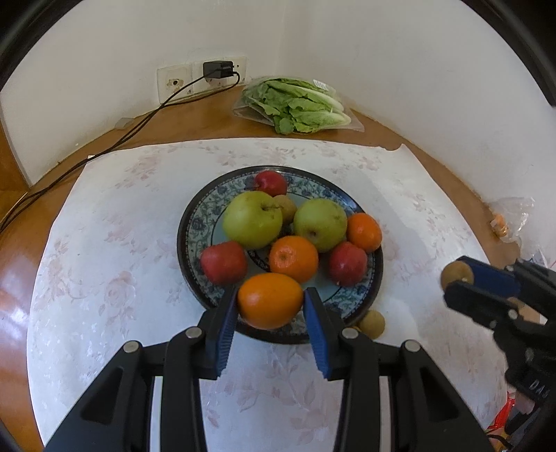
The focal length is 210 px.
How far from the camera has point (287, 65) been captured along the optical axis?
51.6 cm

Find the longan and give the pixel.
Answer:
(457, 275)

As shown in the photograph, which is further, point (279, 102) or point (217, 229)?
point (279, 102)

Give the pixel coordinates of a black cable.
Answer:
(104, 150)

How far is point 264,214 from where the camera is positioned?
0.472 feet

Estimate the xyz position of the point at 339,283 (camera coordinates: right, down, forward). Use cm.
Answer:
(5.3, 3.5, 15.4)

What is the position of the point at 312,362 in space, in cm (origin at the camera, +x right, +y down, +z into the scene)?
(3.1, 8.8, 13.0)

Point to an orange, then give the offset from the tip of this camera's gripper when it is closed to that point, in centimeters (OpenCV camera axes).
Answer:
[269, 301], offset (0.0, -0.3, -2.8)

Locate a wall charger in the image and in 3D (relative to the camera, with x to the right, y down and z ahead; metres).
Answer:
(218, 70), at (-0.108, -0.354, 0.337)

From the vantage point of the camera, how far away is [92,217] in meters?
0.172

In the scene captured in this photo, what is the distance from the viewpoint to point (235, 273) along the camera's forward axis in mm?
137

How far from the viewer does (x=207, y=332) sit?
7.9 cm

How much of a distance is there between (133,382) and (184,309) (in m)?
0.094

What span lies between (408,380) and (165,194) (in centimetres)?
24.0

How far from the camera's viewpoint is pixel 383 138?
1.333ft

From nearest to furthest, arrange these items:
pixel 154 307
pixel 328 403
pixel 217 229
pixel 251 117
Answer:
pixel 328 403 < pixel 154 307 < pixel 217 229 < pixel 251 117

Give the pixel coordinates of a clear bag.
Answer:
(511,217)

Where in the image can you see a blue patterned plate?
[195, 226]

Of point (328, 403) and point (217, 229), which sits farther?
point (217, 229)

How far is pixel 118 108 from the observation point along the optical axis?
0.284 metres

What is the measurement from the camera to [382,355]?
0.066 metres

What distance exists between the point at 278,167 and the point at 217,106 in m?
0.276

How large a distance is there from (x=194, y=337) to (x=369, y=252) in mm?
148
